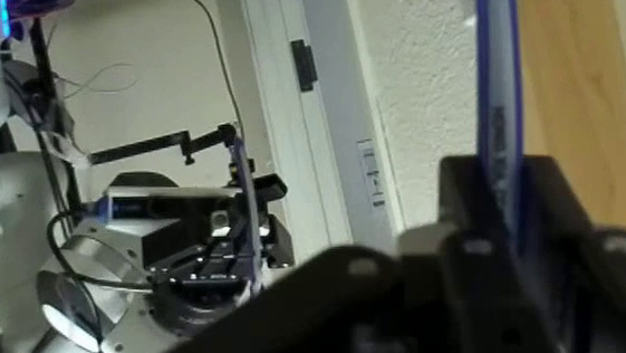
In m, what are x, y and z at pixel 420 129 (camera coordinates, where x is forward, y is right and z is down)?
(0.837, 0.111, -0.049)

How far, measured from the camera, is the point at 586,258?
0.125m

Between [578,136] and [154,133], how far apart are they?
160.0 centimetres

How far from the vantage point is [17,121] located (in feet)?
5.156

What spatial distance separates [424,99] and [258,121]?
1.052 meters

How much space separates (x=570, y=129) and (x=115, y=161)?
148.2 cm

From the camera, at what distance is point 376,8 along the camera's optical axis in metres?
0.889

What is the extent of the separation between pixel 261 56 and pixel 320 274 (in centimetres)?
169.6

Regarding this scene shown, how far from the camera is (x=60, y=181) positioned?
151.1 cm

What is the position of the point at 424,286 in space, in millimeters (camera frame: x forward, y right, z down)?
(126, 17, 17)

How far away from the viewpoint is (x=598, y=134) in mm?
396

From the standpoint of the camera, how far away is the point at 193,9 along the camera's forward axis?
1.887 metres

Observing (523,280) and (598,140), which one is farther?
(598,140)

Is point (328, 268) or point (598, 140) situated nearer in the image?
point (328, 268)

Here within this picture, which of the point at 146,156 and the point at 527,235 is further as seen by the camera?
the point at 146,156

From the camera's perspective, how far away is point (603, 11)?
398 mm

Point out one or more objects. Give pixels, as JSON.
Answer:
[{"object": "toothbrush", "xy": [499, 67]}]

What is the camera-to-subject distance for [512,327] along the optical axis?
0.099 meters
